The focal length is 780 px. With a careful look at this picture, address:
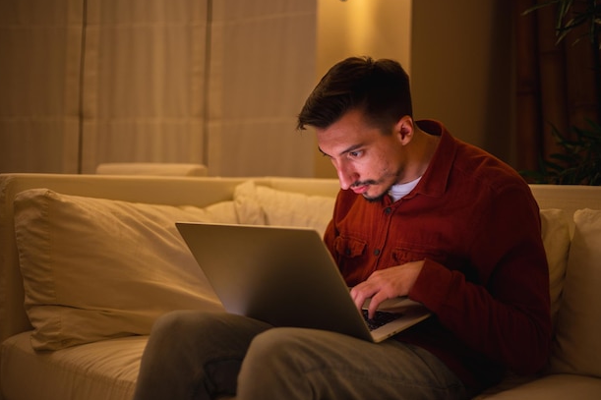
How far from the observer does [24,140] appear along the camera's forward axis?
409 centimetres

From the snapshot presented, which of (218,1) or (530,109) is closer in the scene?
(530,109)

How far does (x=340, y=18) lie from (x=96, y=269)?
1598 mm

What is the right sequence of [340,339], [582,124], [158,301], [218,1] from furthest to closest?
[218,1] → [582,124] → [158,301] → [340,339]

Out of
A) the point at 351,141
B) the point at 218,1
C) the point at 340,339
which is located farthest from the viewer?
the point at 218,1

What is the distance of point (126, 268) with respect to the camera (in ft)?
6.48

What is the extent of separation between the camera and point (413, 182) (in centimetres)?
161

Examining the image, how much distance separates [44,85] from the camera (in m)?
4.06

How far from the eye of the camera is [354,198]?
5.91 ft

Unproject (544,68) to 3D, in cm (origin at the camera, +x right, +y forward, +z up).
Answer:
(100, 318, 54)

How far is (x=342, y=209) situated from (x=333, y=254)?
120 mm

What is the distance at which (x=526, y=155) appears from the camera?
3234 mm

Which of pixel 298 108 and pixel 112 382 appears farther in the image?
pixel 298 108

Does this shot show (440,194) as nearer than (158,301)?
Yes

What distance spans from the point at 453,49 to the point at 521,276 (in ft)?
6.34

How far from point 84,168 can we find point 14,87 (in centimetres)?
58

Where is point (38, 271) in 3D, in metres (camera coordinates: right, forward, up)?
(-0.64, 1.89, -0.17)

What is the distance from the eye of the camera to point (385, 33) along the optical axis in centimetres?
298

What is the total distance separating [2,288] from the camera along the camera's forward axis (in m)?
1.93

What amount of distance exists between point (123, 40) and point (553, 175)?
234 centimetres

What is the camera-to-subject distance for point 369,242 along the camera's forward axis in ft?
5.42

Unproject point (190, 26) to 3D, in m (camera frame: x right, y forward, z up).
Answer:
(-0.55, 3.87, 0.87)

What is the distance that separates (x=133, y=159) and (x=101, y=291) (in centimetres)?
211
